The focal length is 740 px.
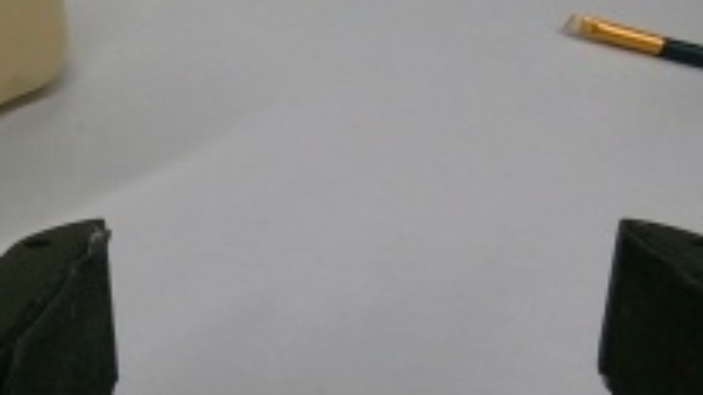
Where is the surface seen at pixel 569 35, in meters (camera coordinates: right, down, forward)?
(0.095, -0.070, 0.336)

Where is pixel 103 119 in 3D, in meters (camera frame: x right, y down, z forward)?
(-0.089, -0.027, 0.260)

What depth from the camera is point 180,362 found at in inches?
7.82

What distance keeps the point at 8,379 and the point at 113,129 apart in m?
0.20

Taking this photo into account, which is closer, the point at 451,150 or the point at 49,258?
the point at 49,258

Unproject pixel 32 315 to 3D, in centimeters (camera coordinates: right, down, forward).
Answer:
(-3.5, 1.3, 7.7)

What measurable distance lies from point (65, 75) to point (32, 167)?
0.160 feet

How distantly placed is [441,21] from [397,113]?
68mm

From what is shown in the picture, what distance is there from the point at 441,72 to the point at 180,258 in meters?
0.14

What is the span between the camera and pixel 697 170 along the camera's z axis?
0.28 m

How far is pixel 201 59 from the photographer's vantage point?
29.1cm

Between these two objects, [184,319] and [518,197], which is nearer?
[184,319]

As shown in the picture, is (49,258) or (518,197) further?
(518,197)

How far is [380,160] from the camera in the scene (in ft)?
0.87

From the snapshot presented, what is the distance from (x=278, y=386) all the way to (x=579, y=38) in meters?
0.22

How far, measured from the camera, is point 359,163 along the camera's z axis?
0.26 metres

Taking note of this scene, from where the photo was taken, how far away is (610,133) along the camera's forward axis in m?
0.29

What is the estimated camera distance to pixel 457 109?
0.29m

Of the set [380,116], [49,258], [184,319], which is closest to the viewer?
[49,258]

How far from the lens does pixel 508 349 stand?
0.22 metres

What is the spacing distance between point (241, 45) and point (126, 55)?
45 mm

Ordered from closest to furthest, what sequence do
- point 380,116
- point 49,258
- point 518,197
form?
point 49,258, point 518,197, point 380,116

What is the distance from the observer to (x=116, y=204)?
23.4 cm
